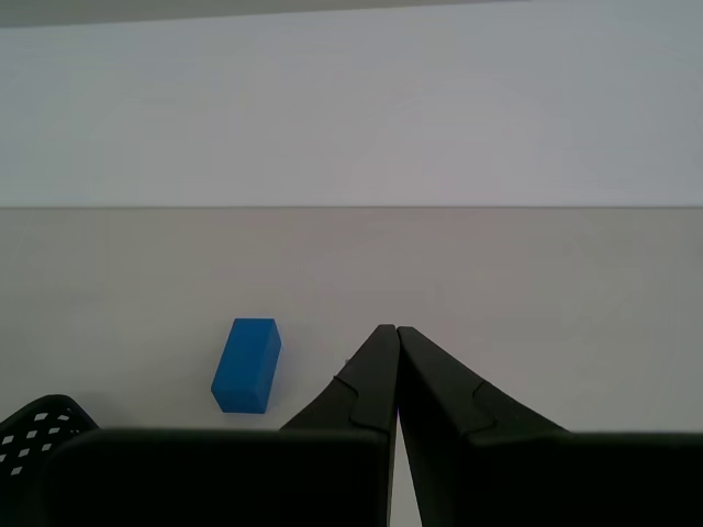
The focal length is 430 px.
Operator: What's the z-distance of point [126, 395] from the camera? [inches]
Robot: It's 15.4 in away.
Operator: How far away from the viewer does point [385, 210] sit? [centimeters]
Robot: That's 56.5 cm.
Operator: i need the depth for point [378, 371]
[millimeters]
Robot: Around 77 mm.
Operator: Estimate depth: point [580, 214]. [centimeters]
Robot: Estimated at 53.5 cm.
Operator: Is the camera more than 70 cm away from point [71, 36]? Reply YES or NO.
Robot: NO
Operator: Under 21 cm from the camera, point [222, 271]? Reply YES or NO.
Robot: NO
